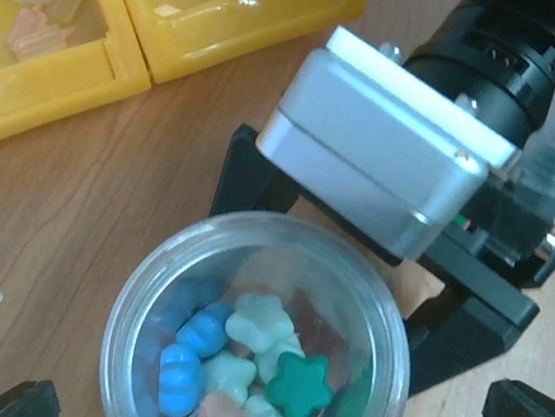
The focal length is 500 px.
From the camera's point of view, how much farther is pixel (263,251) than the silver block at (387,143)?
(A) 0.023 m
(B) 0.036 m
Answer: B
From the camera's point of view, how much farther is pixel (83,168) than pixel (217,299)?
(A) 0.075 m
(B) 0.211 m
(C) 0.355 m
(D) 0.126 m
Answer: A
From the camera's point of view, how much farther is pixel (86,223) than pixel (455,304)?
(A) 0.184 m
(B) 0.096 m
Answer: B
From the camera's point of view, how much farther is pixel (390,281) than pixel (451,211)?
(A) 0.430 m
(B) 0.250 m
(C) 0.739 m
(D) 0.145 m
Answer: D
Find the real distance, not the image one, between pixel (217,299) and the silver block at (387,143).
(A) 0.107 m
(B) 0.056 m
Answer: A
